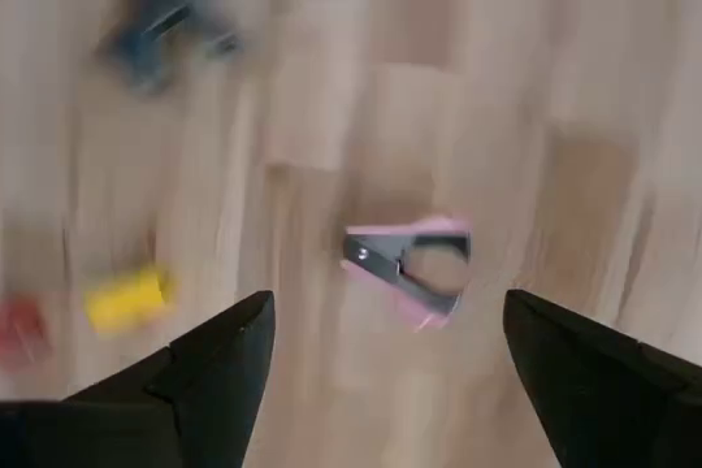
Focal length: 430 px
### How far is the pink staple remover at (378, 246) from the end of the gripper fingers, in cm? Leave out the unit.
9.1

